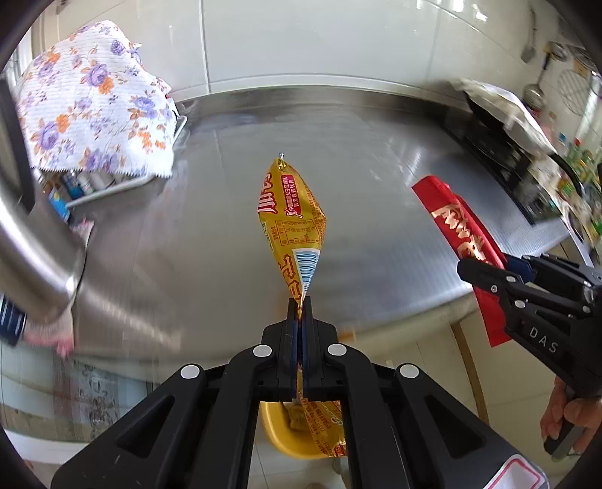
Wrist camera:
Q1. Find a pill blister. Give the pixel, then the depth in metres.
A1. This image doesn't seem to have a pill blister in it.

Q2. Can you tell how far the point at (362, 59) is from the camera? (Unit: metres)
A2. Maybe 0.415 metres.

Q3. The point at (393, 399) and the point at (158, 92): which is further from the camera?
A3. The more distant is the point at (158, 92).

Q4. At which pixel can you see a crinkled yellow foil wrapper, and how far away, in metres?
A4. (292, 218), 0.132 metres

